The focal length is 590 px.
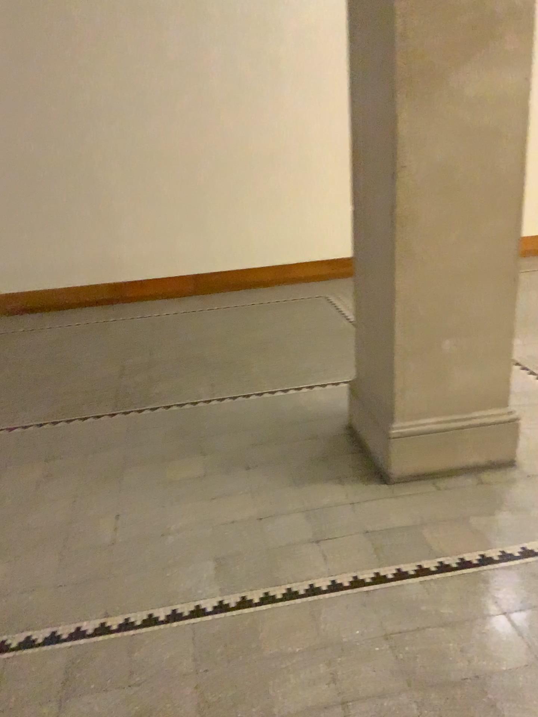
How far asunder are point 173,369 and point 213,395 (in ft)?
1.89

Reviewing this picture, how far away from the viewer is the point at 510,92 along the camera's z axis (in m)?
2.22

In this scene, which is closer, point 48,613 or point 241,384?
point 48,613

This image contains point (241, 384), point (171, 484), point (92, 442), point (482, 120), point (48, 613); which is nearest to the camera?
point (48, 613)

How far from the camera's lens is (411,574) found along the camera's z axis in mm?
2119

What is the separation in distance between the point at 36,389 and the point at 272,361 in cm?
162

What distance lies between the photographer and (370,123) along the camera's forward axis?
2346 mm

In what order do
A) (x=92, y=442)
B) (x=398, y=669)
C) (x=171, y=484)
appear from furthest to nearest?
(x=92, y=442) → (x=171, y=484) → (x=398, y=669)

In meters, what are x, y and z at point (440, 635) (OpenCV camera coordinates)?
(0.54, 0.89, 1.86)

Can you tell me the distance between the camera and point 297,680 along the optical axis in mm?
1750

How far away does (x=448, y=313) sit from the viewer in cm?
248

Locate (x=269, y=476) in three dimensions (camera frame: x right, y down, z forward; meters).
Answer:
(0.01, 0.59, 2.81)

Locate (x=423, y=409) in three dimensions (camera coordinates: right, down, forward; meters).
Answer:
(0.69, 0.26, 2.62)

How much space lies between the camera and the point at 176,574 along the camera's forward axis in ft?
7.26

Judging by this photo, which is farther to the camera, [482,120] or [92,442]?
[92,442]

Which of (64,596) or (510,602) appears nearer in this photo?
(510,602)

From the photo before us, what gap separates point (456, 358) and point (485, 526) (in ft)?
2.29

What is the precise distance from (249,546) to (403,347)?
1025 mm

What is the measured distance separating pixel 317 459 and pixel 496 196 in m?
1.44

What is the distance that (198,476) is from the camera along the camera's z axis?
2854 mm

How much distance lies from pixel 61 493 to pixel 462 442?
186cm

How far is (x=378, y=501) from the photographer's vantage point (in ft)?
8.35

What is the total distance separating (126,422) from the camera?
3.45 metres
